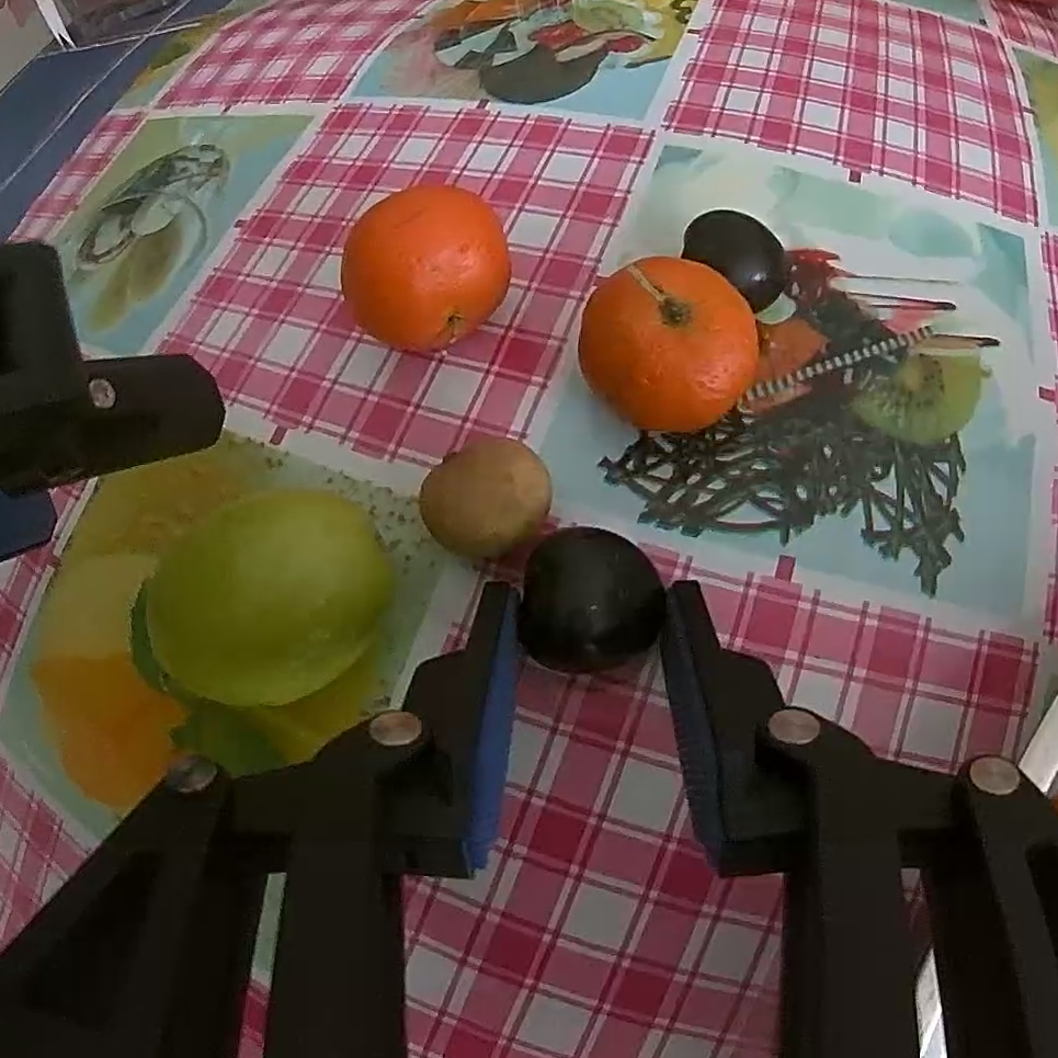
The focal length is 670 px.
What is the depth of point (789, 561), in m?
0.131
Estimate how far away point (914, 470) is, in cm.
13.7
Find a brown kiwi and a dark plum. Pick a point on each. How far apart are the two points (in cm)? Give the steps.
Brown kiwi: pixel (485, 497), depth ≈ 12.5 cm
Dark plum: pixel (591, 603), depth ≈ 11.2 cm
Gap in the image plane ≈ 2.6 cm
Depth gap = 12.5 - 11.2 = 1.3 cm
Total distance = sqrt(gap in the image plane^2 + depth gap^2) = sqrt(2.6^2 + 1.3^2) = 2.9 cm
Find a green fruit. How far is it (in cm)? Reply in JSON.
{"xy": [266, 598], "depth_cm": 10.5}
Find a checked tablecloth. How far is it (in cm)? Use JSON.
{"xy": [863, 38], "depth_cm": 21.1}
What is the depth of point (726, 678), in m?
0.091
